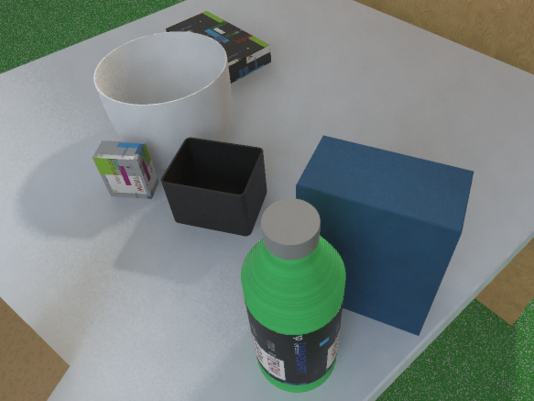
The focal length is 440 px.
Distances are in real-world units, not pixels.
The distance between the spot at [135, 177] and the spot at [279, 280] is 252 mm.
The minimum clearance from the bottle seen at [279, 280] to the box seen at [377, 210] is 16 mm.
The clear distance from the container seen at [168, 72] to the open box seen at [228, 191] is 12 mm.
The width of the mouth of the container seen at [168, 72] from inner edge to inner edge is 135 mm.
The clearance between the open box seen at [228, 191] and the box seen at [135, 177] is 34 mm.
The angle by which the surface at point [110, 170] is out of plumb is 0 degrees.
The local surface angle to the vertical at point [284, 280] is 29 degrees.
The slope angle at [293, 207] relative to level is 0 degrees.
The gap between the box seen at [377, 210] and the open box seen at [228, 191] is 64 mm.
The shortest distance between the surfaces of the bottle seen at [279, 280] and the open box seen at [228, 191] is 87 mm.
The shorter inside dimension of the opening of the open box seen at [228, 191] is 59 mm.
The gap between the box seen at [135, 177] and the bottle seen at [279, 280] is 184 mm.
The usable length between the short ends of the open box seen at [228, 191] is 76 mm.
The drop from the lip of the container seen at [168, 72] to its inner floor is 89 mm.
